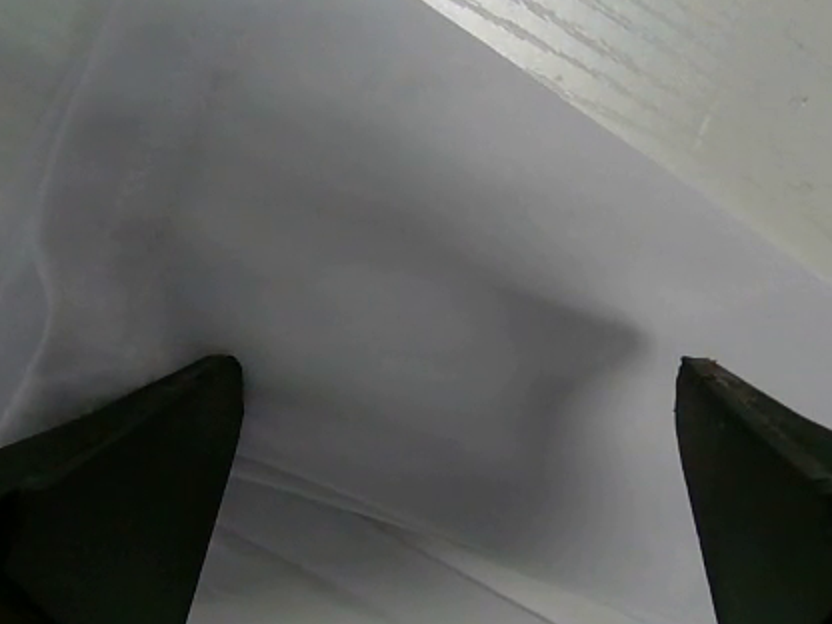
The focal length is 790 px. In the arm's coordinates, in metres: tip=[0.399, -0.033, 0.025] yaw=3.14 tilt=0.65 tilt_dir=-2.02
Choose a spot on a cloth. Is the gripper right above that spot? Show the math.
Cloth: at (289, 177)
Going straight down, the gripper lands at: (438, 352)
Gap right in the image ≈ -0.026 m
Gap up in the image ≈ 0.037 m
Image right, in the arm's axes = (cos(yaw), sin(yaw)) = (cos(3.14), sin(3.14)) = (-1.000, 0.002)
Image up, in the arm's axes = (-sin(yaw), cos(yaw)) = (-0.002, -1.000)
Move = gap right × image right + gap up × image up = -0.026 × (-1.000, 0.002) + 0.037 × (-0.002, -1.000) = (0.026, -0.037) m
Target = tip + move = (0.399, -0.033) + (0.026, -0.037) = (0.425, -0.070) m
Distance to move = √(0.026² + (-0.037)²) = 0.045 m
Lined up (within 0.02 m)? 0.045 ≥ 0.02, so no
